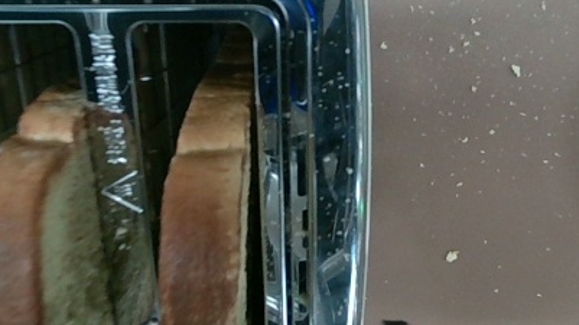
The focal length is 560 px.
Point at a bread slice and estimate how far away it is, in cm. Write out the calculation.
Position in the image: (202, 243)
Edge pixels: (159, 253), (246, 255)
Size in pixels = sqrt((246 - 159)^2 + (255 - 253)^2) = 87 px
True size ≈ 2.1 cm
Distance from the camera = focal length * true size / size in pixels = 560 * 2.1 / 87 = 13.5 cm
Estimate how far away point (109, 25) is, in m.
0.155
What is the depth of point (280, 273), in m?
0.183
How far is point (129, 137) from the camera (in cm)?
17.0
